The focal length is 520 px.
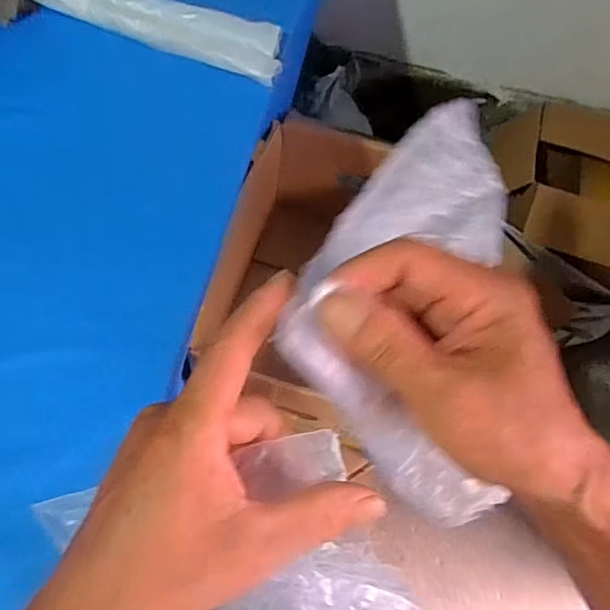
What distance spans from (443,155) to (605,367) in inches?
37.84

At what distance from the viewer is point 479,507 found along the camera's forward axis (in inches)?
11.67

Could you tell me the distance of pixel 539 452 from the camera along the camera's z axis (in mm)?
207

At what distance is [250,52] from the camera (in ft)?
1.807

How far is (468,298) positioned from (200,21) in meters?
0.485

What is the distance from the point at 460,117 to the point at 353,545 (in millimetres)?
266

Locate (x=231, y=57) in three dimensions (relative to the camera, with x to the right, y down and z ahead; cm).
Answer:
(-7.7, -25.2, 55.1)

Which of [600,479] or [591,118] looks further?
[591,118]

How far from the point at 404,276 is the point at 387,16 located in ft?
3.169

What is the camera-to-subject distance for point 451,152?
35.0 cm

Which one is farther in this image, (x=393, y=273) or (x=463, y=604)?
(x=463, y=604)

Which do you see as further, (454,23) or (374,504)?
(454,23)

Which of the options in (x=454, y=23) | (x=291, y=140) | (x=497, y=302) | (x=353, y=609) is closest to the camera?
(x=497, y=302)

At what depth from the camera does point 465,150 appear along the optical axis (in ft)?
1.162

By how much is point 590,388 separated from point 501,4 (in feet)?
2.518

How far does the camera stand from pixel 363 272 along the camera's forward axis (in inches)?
8.63

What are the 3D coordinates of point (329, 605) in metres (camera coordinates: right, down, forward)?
(0.012, 0.143, 0.238)

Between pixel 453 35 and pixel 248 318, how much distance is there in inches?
41.28

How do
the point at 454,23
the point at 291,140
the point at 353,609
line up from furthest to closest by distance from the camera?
1. the point at 454,23
2. the point at 291,140
3. the point at 353,609

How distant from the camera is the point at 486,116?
1.160m

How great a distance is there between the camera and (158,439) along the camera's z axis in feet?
0.633

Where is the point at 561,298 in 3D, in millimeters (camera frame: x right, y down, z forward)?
(444, -7, 947)

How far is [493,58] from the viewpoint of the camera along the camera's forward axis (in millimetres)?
1104
